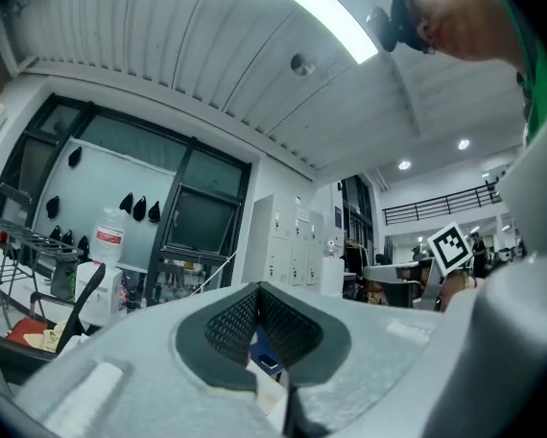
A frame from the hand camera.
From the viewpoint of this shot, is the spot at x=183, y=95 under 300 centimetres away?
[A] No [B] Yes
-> [B] Yes
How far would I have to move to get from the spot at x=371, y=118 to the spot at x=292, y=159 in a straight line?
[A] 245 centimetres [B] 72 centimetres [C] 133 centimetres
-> [C] 133 centimetres
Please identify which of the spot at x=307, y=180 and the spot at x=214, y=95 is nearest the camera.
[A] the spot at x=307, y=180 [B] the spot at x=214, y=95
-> [B] the spot at x=214, y=95
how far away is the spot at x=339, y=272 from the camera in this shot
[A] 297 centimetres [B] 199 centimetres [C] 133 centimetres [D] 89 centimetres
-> [B] 199 centimetres
